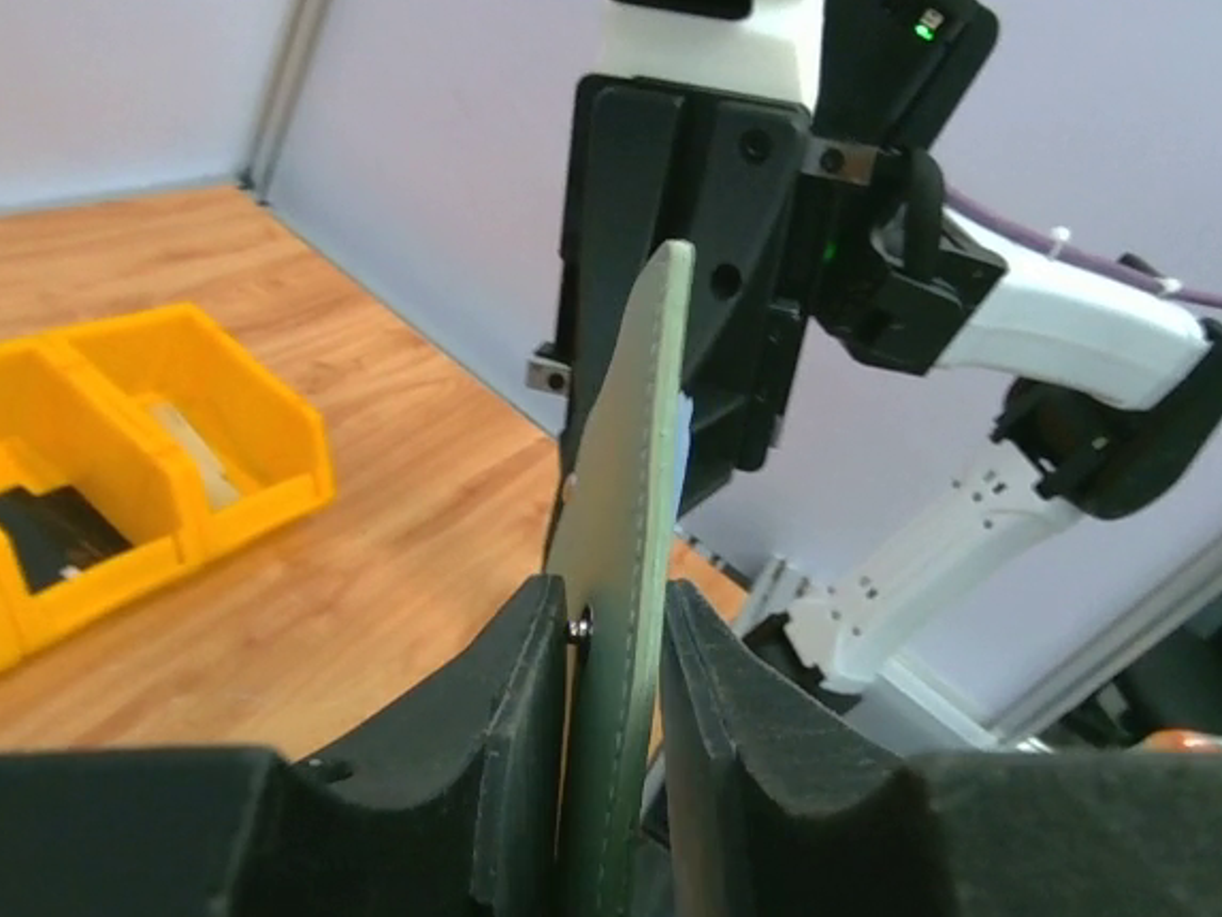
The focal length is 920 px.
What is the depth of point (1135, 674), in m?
2.177
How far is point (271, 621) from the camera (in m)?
0.615
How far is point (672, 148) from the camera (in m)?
0.220
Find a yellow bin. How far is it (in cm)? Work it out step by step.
Position in the image: (161, 355)
Edge pixels: (137, 314), (289, 520)
Size in the image = √((289 − 137)² + (520 − 314)²) = 256 px
True size ≈ 18.5 cm
Depth = focal length × true size / size in the image = 920 × 18.5 / 256 = 66.5 cm
